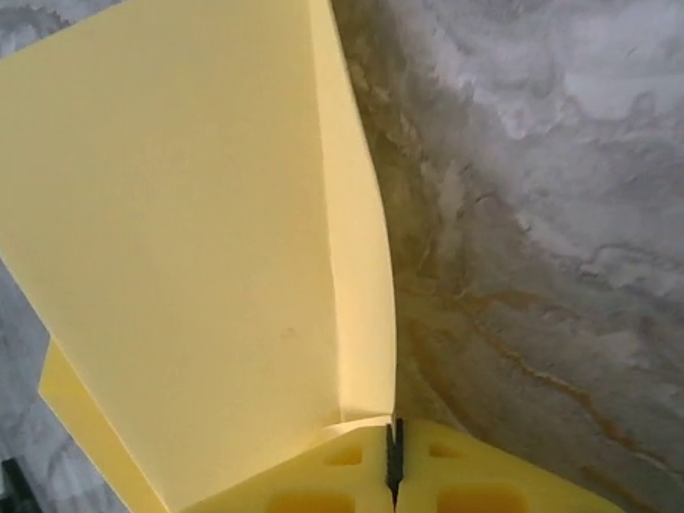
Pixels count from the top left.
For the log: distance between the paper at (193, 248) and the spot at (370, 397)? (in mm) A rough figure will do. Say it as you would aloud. Forty-four millimetres
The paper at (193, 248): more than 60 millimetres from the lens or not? Yes
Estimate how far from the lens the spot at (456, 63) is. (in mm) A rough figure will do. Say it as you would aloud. Ninety-two millimetres
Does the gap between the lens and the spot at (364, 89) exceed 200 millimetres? No
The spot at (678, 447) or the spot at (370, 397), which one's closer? The spot at (678, 447)
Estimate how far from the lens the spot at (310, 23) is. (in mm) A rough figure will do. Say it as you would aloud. One hundred eleven millimetres
